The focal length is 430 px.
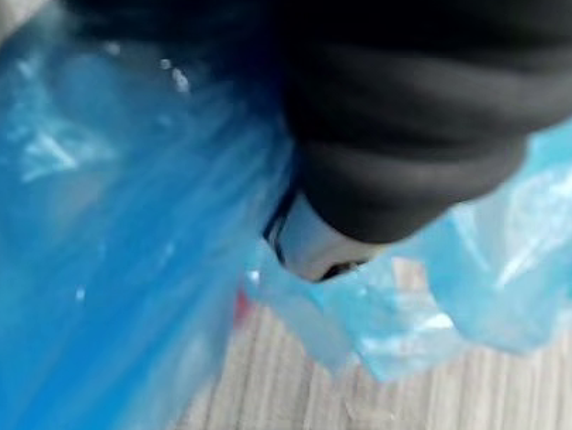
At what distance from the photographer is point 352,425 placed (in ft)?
2.507

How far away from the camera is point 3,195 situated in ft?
0.255

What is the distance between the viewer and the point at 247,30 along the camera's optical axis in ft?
0.203

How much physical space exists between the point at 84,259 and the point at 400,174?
0.057 m

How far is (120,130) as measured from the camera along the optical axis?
73 mm

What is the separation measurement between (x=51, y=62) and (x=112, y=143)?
17 millimetres

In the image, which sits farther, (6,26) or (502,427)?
(502,427)

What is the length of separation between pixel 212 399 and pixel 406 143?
0.652 meters

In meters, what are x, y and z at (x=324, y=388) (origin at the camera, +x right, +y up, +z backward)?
(0.067, -0.300, -0.740)

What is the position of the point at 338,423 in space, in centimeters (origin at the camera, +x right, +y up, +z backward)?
(9.2, -36.6, -74.9)

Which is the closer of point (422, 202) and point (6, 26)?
point (422, 202)

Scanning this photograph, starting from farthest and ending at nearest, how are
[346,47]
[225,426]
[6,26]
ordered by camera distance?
[225,426]
[6,26]
[346,47]

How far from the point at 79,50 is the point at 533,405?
4.073 ft

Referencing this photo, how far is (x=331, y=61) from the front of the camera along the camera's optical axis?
6.2 cm

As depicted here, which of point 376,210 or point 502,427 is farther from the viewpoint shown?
point 502,427

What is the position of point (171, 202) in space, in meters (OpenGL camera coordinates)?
(-0.020, 0.002, -0.073)

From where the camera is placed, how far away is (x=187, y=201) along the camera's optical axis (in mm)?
73

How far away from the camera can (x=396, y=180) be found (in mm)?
62

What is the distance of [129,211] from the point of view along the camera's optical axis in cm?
7.5

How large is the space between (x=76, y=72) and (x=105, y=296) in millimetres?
40

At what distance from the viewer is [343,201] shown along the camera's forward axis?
0.069 m

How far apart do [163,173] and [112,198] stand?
11 millimetres

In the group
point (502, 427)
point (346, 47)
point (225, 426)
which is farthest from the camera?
point (502, 427)
